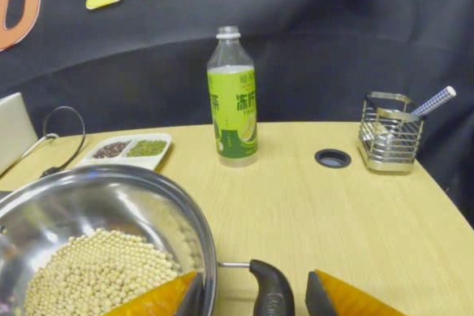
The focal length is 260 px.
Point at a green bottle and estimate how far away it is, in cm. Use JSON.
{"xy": [230, 67], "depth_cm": 29.3}
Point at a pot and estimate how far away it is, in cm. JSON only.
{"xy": [108, 196], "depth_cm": 23.4}
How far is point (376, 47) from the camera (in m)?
0.512
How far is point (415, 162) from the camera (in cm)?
36.7
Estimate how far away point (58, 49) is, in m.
0.471
